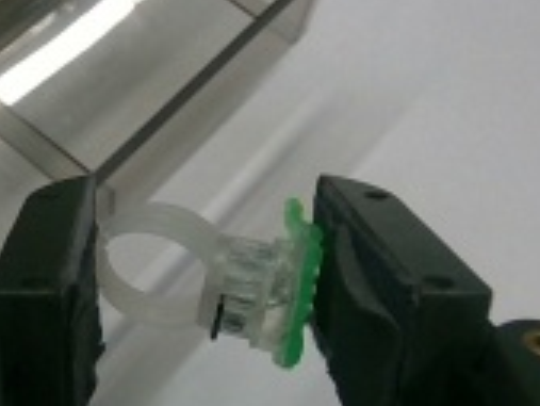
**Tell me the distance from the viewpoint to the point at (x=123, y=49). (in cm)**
21.8

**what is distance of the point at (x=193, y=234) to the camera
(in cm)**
10.0

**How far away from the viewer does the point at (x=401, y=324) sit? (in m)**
0.078

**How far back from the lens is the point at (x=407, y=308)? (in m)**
0.077

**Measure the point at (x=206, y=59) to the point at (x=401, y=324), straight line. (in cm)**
15.7

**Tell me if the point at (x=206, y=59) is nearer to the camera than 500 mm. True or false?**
True.

